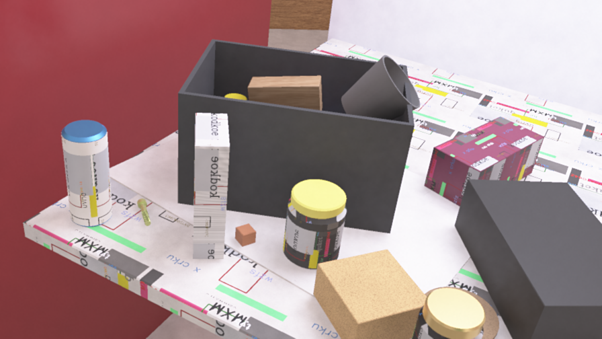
Need depth of the box at 482,157 from the camera. Answer in a sentence. In camera coordinates, the box at 482,157 has a depth of 93.7 cm.
Find out if the surface at 559,201 is farther than 37 cm from the camera Yes
How far from the camera would you say the surface at 33,80 is? Answer in a sentence. The range from the camera to the surface at 33,80 is 99.5 cm.
depth of the surface at 462,295
Answer in a sentence. The camera is separated from the surface at 462,295 by 61.8 cm.
distance from camera to the surface at 512,146? Answer in a sentence. Relative to the camera, the surface at 512,146 sits at a depth of 97.9 cm.
ok so the cup at 380,92 and the surface at 66,26, which one is further away from the camera in this shot
Answer in a sentence. Of the cup at 380,92 and the surface at 66,26, the more remote from the camera is the surface at 66,26.
Report the depth value at the surface at 457,211. Answer in a sentence. The camera is separated from the surface at 457,211 by 93.7 cm.
